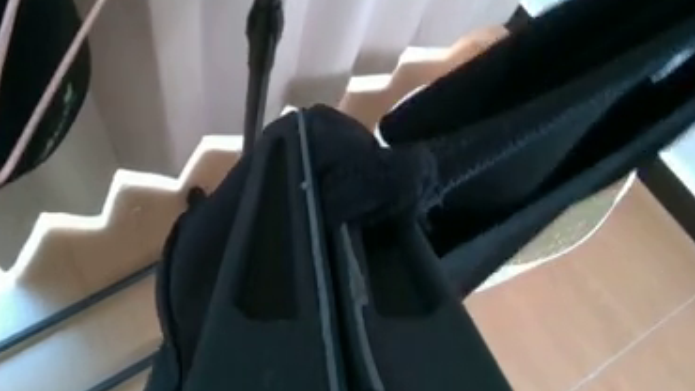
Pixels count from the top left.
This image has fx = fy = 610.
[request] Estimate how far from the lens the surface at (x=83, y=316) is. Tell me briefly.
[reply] 1.22 meters, roughly.
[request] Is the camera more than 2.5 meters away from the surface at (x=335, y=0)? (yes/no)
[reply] No.
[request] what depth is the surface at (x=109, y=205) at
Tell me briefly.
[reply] Estimated at 1.33 meters.
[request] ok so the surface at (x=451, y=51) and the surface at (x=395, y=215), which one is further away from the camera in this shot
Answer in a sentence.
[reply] The surface at (x=451, y=51) is further away.
